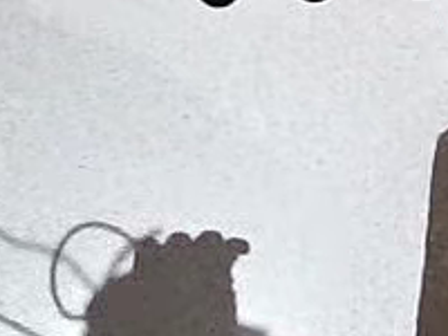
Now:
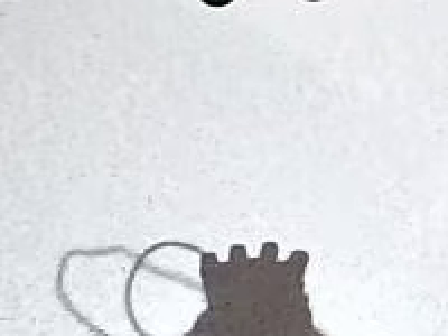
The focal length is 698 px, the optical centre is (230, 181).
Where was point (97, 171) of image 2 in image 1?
out of view
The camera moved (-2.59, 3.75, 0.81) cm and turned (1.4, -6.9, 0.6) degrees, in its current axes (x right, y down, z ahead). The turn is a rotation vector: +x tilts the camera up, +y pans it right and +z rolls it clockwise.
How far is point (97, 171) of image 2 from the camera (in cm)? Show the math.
In image 1: out of view, so can't triangulate
Depth by eye ≈ 54.3 cm
